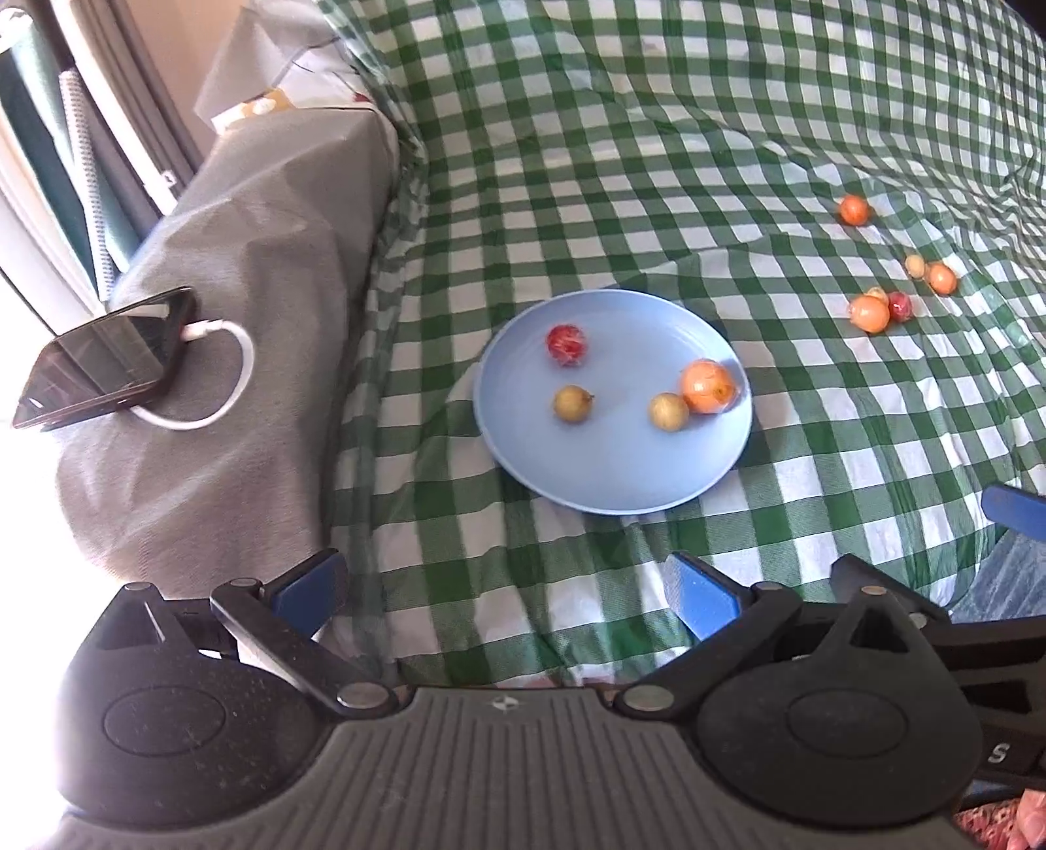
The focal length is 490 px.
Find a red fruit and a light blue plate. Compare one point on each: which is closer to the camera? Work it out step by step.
Red fruit: at (566, 343), depth ≈ 36.1 cm
Light blue plate: at (607, 471), depth ≈ 32.4 cm
Depths: 32.4 < 36.1
Answer: light blue plate
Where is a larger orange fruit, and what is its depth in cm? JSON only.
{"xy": [707, 387], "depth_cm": 31.9}
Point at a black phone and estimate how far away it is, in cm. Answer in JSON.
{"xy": [104, 369], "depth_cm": 20.9}
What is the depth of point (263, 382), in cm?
25.2
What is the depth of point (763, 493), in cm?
30.4
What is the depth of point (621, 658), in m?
0.269
